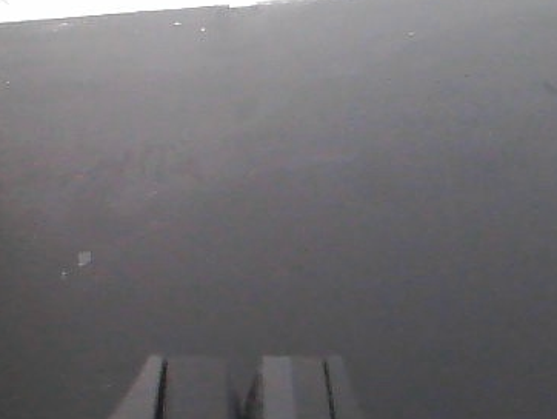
Which has more distance from the camera: pixel (291, 282) or pixel (299, 410)? Answer in JSON. -> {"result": "pixel (291, 282)"}
what depth is pixel (463, 253) at
[cm] A rough figure will do. Answer in JSON. -> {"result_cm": 39}
Tell me the distance from the viewpoint to pixel (471, 335). [cm] A rough figure will do. Answer in JSON. -> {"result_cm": 34}
